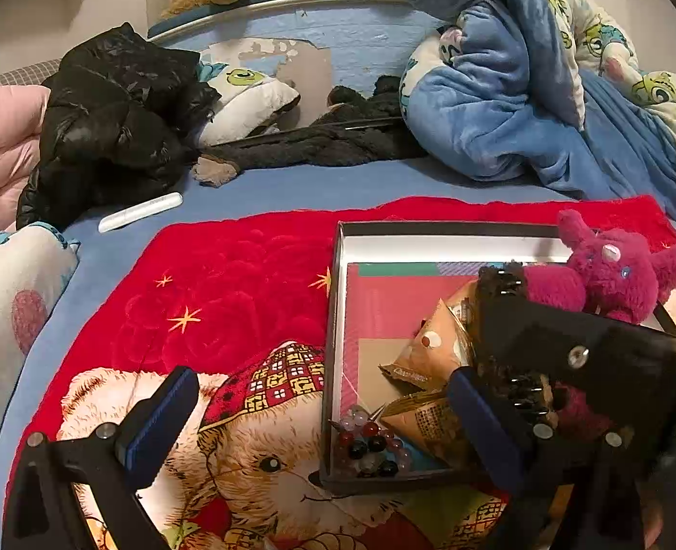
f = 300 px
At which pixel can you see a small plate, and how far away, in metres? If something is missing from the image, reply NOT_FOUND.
NOT_FOUND
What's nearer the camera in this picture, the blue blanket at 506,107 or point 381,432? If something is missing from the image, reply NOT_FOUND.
Point 381,432.
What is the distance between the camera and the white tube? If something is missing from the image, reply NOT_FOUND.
0.429 metres.
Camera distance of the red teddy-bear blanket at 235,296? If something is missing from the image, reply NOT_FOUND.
0.241 metres.
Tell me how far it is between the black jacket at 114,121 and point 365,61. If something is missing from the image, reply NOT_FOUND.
0.720 metres.
